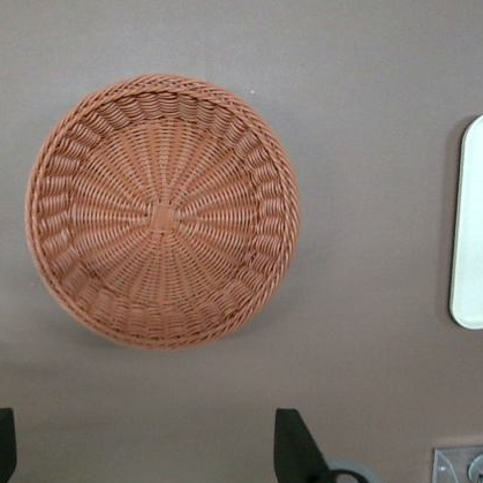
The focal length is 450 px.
the reddish-brown wicker basket @ x=161, y=216 z-depth - 519 mm.
estimated width of the reddish-brown wicker basket @ x=161, y=216 - 289 mm.
